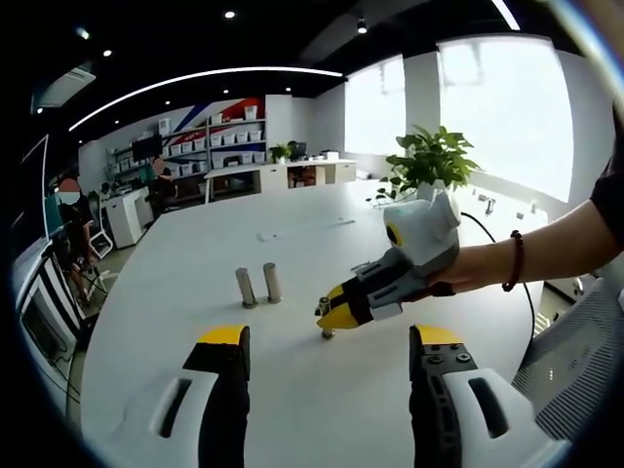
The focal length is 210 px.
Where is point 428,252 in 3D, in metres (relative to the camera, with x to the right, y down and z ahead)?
(0.099, 0.014, 0.179)

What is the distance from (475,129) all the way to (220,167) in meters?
5.267

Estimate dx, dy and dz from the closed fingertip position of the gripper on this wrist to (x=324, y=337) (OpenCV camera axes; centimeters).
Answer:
(-0.4, 7.5, 13.5)

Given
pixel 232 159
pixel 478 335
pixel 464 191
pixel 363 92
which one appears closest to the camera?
pixel 478 335

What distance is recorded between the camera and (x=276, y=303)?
1.022 ft

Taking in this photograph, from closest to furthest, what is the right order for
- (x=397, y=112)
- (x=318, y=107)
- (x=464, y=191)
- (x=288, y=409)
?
(x=288, y=409) < (x=464, y=191) < (x=397, y=112) < (x=318, y=107)

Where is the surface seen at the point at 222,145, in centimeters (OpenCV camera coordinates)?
(-255.1, -228.6, 435.8)

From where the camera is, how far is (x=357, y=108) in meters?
3.738

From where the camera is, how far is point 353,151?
4196mm

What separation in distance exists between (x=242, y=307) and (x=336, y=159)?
12.728 ft

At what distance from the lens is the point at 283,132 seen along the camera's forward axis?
5.037m

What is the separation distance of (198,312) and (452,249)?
1.211ft

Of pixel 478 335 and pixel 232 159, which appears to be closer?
pixel 478 335

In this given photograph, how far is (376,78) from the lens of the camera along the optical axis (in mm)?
2983

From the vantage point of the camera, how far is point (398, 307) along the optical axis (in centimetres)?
19.8

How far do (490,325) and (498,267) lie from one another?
0.141 meters

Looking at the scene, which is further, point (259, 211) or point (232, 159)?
point (232, 159)

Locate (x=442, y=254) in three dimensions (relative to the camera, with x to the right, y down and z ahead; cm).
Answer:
(11.6, 1.8, 18.1)

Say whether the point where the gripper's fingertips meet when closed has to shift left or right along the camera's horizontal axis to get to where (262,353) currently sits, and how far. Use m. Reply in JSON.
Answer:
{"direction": "left", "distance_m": 0.082}

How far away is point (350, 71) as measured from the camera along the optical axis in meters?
3.426

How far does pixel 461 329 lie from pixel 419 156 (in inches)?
27.93

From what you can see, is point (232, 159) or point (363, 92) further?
point (232, 159)

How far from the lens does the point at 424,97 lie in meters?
2.155

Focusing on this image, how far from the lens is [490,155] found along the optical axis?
1.652 meters

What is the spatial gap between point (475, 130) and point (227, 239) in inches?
107.57

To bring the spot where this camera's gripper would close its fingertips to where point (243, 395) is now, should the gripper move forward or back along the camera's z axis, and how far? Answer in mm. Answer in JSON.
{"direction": "back", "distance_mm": 52}

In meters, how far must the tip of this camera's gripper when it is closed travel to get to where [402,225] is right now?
0.123
